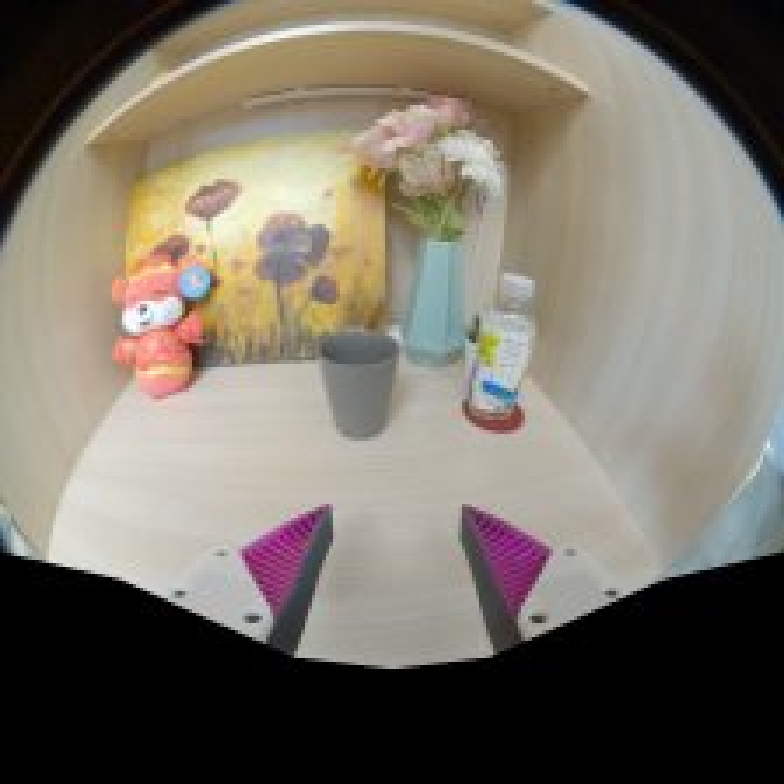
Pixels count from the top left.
Copying the photo's arrangement of the grey cup and the red disc onto a shelf, which side would the grey cup occupy, left or right?
a) right b) left
b
When painting this scene from back to front, would the grey cup be painted after the light blue vase?
a) yes b) no
a
If the camera's far clipping plane were pulled steadily inward, which of the grey cup or the light blue vase would get clipped first?
a) the grey cup b) the light blue vase
b
In this photo, which way should my eyes move to go from the grey cup to the red disc, right or left?
a) right b) left
a
